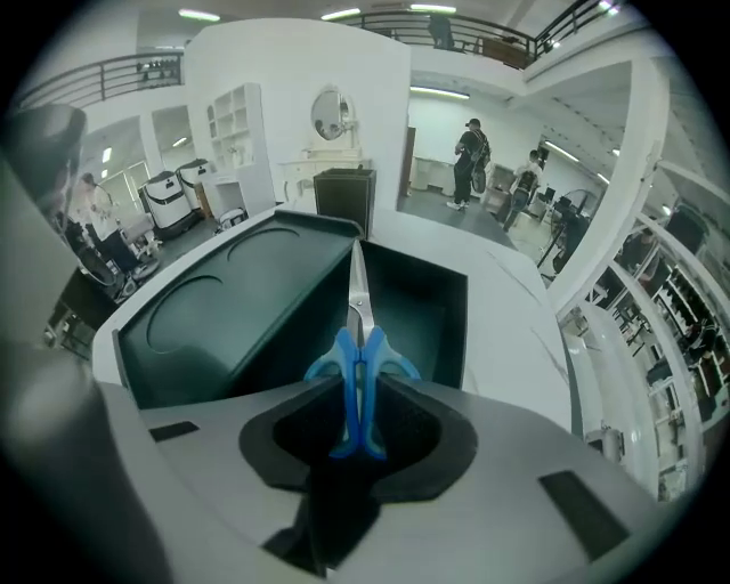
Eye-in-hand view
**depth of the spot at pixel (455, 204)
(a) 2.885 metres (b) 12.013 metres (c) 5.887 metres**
a

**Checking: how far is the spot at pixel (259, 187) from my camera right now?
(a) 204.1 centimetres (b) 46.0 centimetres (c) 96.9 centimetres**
a

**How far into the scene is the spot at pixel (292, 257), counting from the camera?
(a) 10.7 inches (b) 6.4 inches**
b

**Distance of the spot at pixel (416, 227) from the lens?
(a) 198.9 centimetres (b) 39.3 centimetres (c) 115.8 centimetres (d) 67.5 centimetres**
b

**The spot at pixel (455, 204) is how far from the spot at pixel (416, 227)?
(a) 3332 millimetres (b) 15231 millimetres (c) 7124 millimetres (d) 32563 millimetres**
a

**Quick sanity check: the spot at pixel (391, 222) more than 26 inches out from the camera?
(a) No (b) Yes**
a

